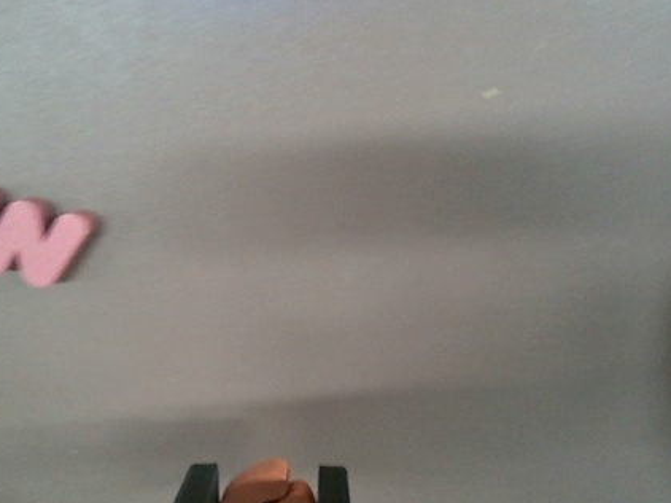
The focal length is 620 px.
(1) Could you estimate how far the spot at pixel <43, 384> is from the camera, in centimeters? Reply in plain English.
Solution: 19.0 centimetres or so.
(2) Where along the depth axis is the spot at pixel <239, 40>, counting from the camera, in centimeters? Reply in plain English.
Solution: About 17.0 centimetres.
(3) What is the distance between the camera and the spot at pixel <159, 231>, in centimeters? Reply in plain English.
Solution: Estimated at 18.1 centimetres.
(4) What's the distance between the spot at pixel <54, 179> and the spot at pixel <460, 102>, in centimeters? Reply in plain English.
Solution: 11.8 centimetres or so.
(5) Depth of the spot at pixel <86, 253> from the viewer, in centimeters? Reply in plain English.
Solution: I'd say 18.1 centimetres.
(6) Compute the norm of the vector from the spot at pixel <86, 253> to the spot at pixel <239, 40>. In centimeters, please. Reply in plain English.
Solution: Straight line: 7.6 centimetres.
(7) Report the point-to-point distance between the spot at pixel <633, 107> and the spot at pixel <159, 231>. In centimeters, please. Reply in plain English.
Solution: approx 14.3 centimetres
